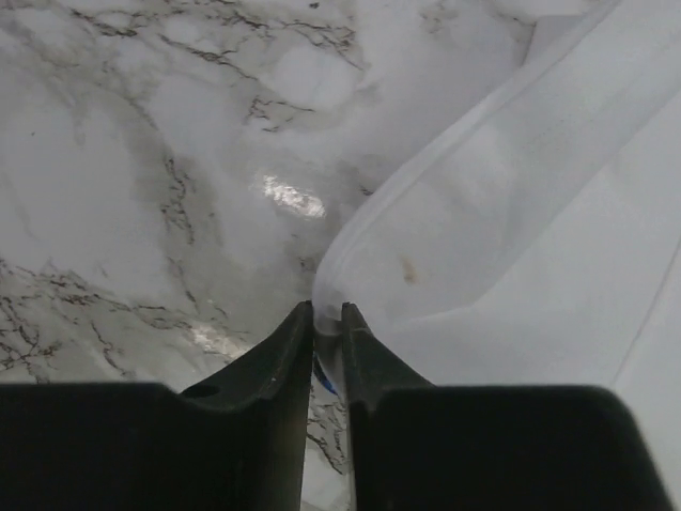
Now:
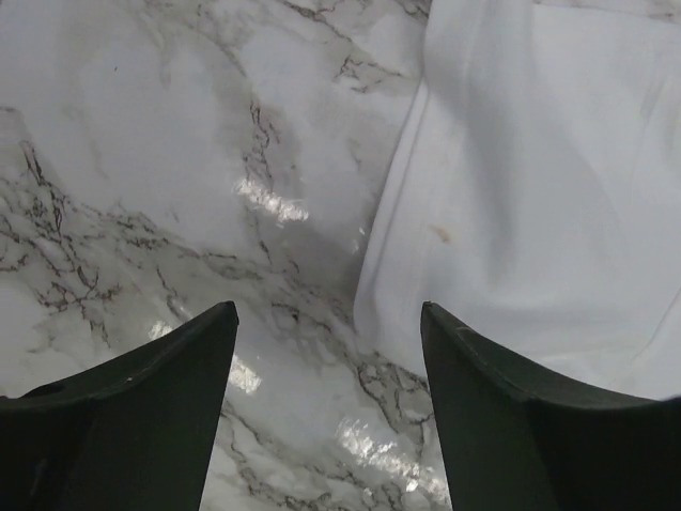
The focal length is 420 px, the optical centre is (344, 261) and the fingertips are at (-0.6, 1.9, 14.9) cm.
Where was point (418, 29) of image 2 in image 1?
[327, 59]
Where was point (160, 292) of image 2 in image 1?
[97, 345]
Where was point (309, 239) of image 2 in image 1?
[234, 286]
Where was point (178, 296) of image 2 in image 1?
[114, 349]
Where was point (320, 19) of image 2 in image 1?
[224, 62]
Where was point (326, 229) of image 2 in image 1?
[250, 274]
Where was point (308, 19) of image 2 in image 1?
[212, 63]
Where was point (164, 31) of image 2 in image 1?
[74, 92]
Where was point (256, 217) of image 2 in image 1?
[179, 267]
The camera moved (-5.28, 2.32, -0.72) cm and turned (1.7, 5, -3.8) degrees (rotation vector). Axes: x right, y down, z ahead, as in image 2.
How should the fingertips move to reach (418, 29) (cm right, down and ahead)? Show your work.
Same point in image 1: (327, 59)
Lens distortion: small
Corrected for the turn = (327, 59) rotated by (-1.7, -5, 3.8) degrees = (304, 71)
Disparity in x = 304 - 418 = -114 px
Pixels from centre = 304 - 344 = -40 px
Depth = (focal length · move right - pixels from centre · move ahead) / disparity = (420 · (-5.28) - (-40) · (-0.72)) / (-114) = (-2217.6 - 28.8) / (-114) = -2246.4 / (-114) = 19.7 cm
Right of the camera = (x - centre x) · depth / focal length = (418 - 344) · 19.7 / 420 = 3.5 cm
Down from the camera = (y - centre y) · depth / focal length = (29 - 261) · 19.7 / 420 = -10.9 cm
Offset = (right, down, depth) - fingertips = (3.5, -10.9, 19.7) - (-0.6, 1.9, 14.9) = (4.1, -12.8, 4.8) cm
Between the fingers? no
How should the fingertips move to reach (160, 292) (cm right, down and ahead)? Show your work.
Same point in image 1: (97, 345)
Lens distortion: small
Corrected for the turn = (97, 345) rotated by (-1.7, -5, 3.8) degrees = (37, 344)
Disparity in x = 37 - 160 = -123 px
Pixels from centre = 37 - 344 = -307 px
Depth = (focal length · move right - pixels from centre · move ahead) / disparity = (420 · (-5.28) - (-307) · (-0.72)) / (-123) = (-2217.6 - 221.04) / (-123) = -2438.64 / (-123) = 19.8 cm
Right of the camera = (x - centre x) · depth / focal length = (160 - 344) · 19.8 / 420 = -8.7 cm
Down from the camera = (y - centre y) · depth / focal length = (292 - 261) · 19.8 / 420 = 1.5 cm
Offset = (right, down, depth) - fingertips = (-8.7, 1.5, 19.8) - (-0.6, 1.9, 14.9) = (-8.1, -0.4, 4.9) cm
Between the fingers? no
